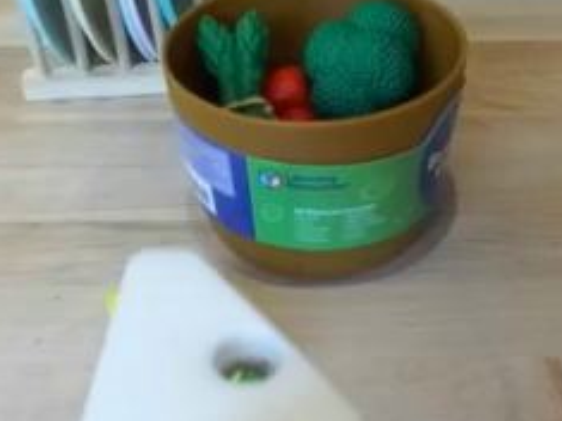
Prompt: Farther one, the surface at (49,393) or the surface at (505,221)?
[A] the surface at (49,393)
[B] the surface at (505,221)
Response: B

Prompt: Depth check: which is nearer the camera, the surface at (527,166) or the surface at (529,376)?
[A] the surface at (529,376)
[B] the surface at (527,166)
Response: A

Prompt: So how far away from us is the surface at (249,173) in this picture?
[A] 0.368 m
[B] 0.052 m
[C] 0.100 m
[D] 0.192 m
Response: A

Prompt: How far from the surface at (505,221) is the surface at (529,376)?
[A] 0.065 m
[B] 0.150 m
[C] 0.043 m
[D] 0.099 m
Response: D

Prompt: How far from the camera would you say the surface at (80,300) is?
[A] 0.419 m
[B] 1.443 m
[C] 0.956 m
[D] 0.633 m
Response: A

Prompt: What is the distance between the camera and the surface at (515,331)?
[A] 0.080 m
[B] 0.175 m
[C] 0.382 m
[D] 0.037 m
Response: C

